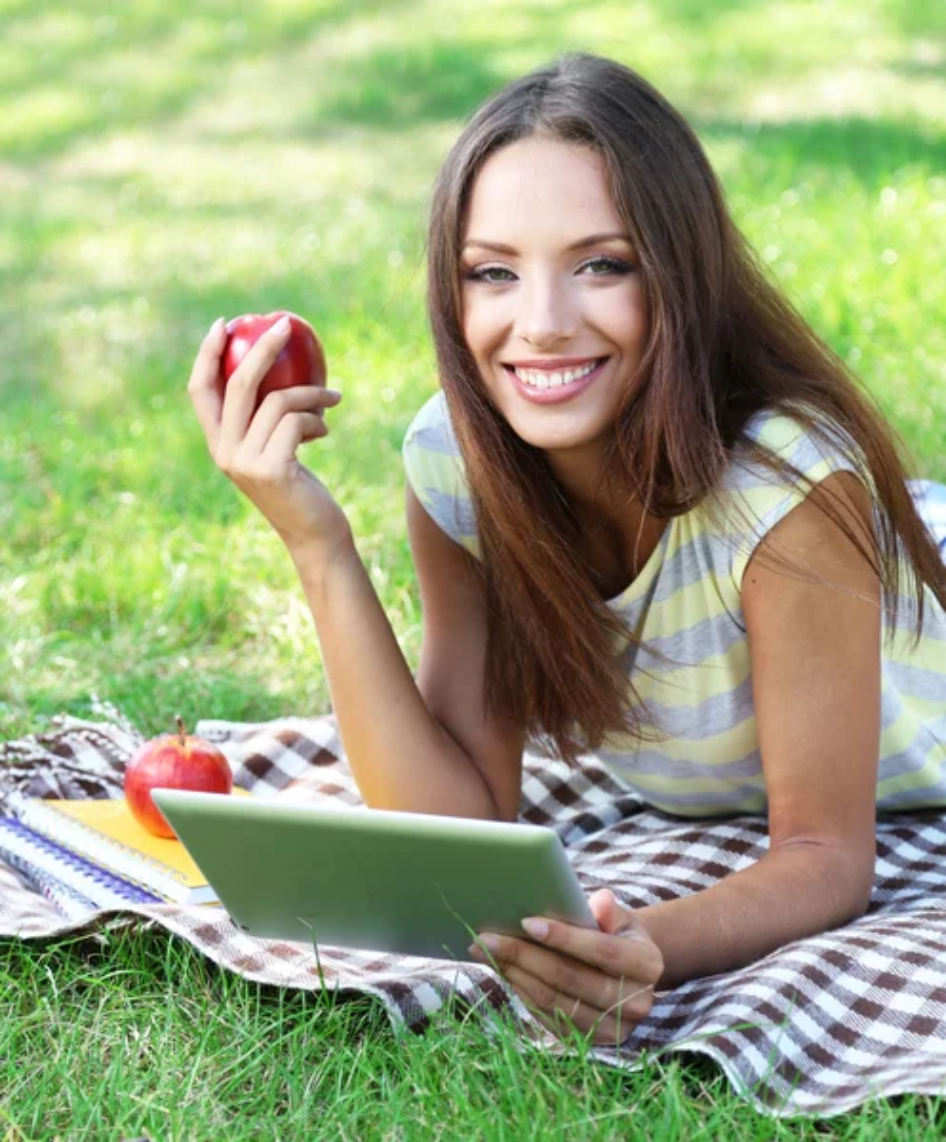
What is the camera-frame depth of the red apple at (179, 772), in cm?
322.1
